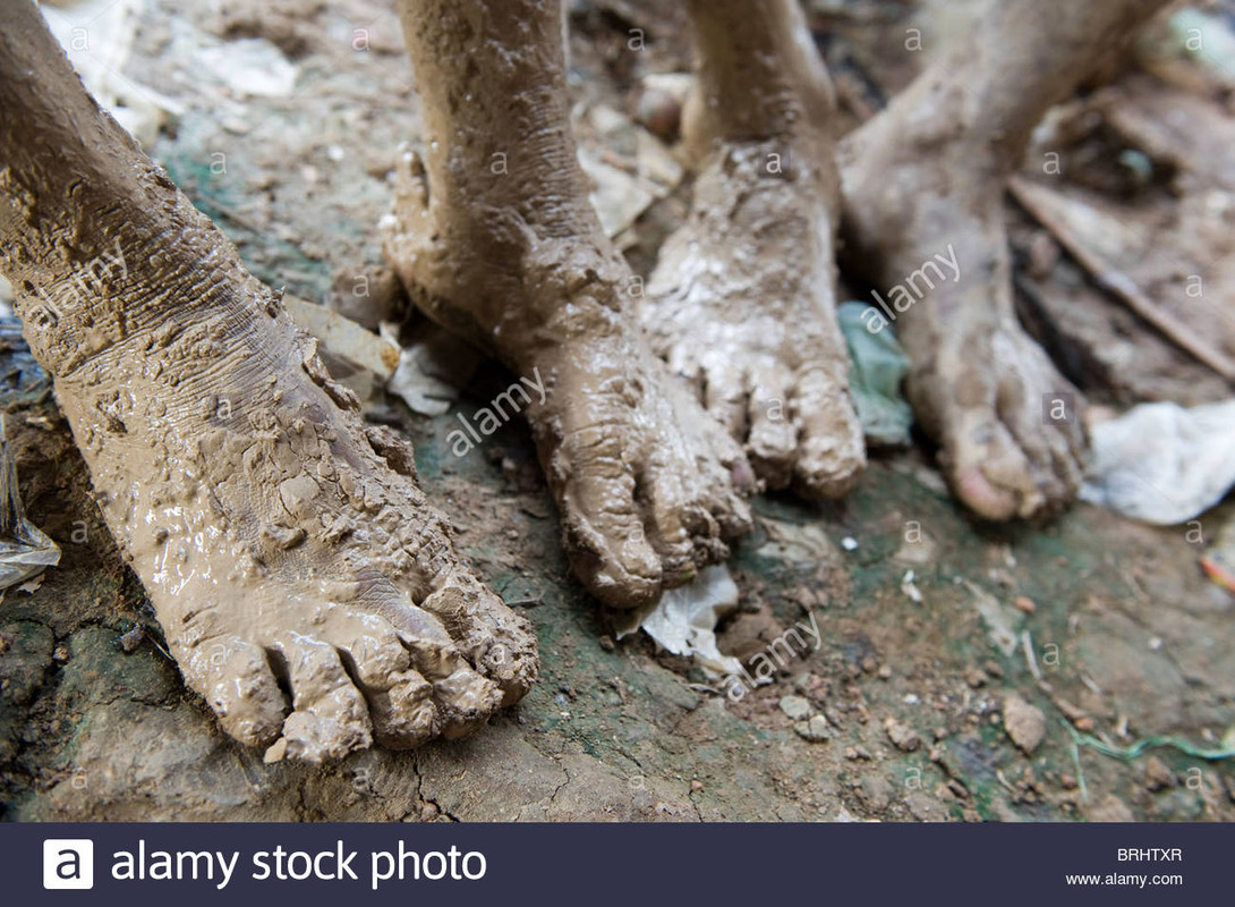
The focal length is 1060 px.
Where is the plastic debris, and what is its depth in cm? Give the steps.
Position in the image: (876, 379)
Endpoints: (854, 302), (894, 443)
Apparent size = √((894 - 854)² + (443 - 302)²) = 147 px
Real size ≈ 6.8 cm
Depth = focal length × real size / apparent size = 1060 × 6.8 / 147 = 49.0 cm
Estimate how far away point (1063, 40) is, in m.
0.525
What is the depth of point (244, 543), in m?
0.280
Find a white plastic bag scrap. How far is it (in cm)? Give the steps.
Position in the image: (695, 619)
Endpoints: (681, 654), (716, 565)
Apparent size = √((716 - 681)² + (654 - 565)²) = 96 px
Real size ≈ 3.3 cm
Depth = focal length × real size / apparent size = 1060 × 3.3 / 96 = 36.4 cm
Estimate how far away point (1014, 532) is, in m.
0.464
